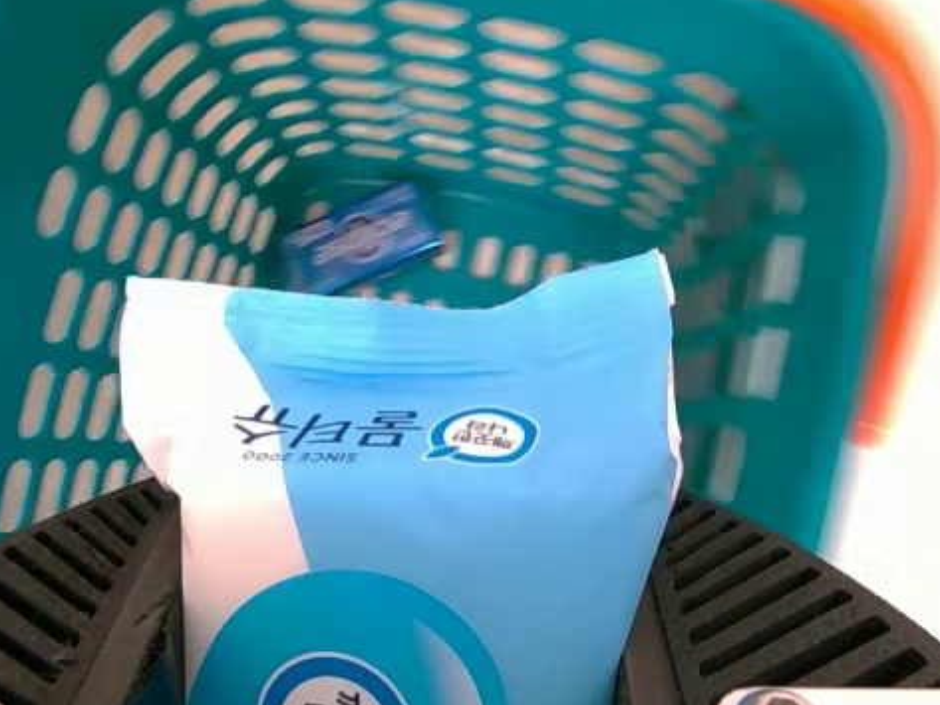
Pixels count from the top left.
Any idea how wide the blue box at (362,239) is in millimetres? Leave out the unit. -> 40
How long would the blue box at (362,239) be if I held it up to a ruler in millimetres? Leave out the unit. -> 78
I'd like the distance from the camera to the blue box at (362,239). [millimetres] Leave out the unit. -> 381
